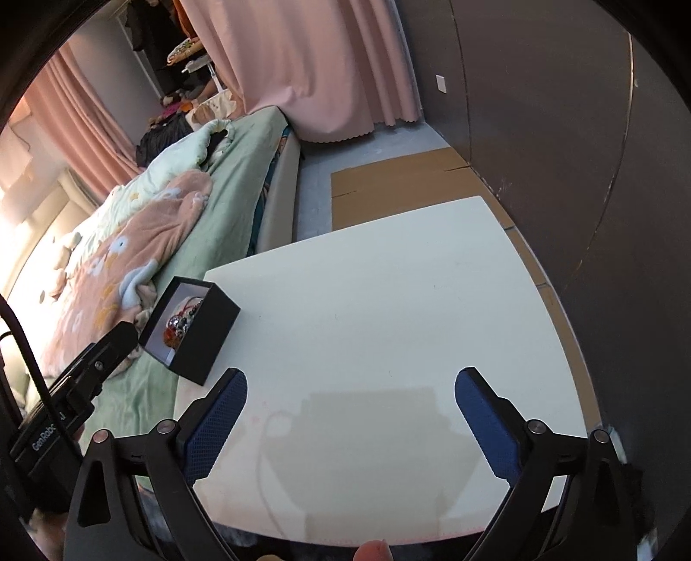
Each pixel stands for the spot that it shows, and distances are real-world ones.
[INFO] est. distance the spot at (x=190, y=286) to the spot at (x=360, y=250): 241 millimetres.
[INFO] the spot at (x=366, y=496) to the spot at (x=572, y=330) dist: 723 millimetres.
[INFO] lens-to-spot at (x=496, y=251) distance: 261 millimetres.
